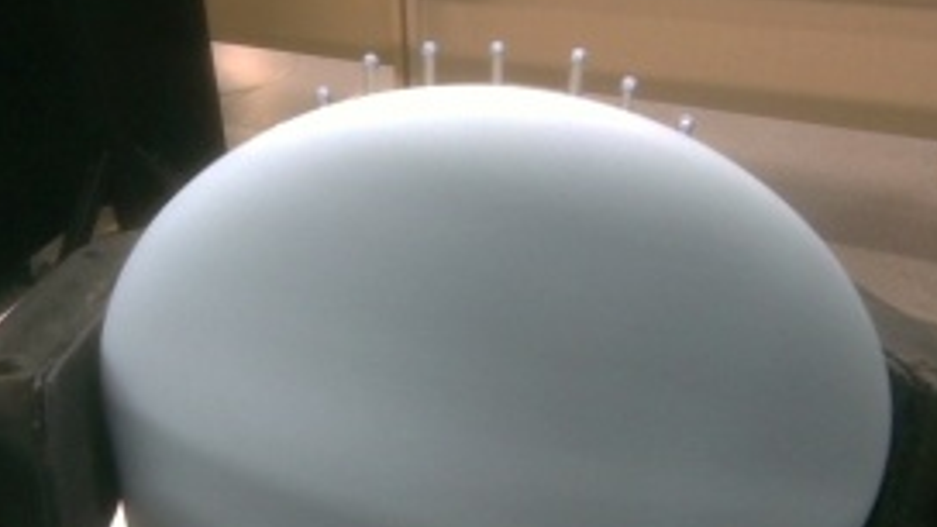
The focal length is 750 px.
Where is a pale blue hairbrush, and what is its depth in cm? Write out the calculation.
Pixel: (497, 377)
Edges: (105, 359), (883, 359)
Span in pixels = 883 - 105 = 778 px
True span ≈ 7.4 cm
Depth = focal length * true span / span in pixels = 750 * 7.4 / 778 = 7.1 cm
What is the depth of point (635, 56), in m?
1.504
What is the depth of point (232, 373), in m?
0.069
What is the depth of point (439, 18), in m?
1.671
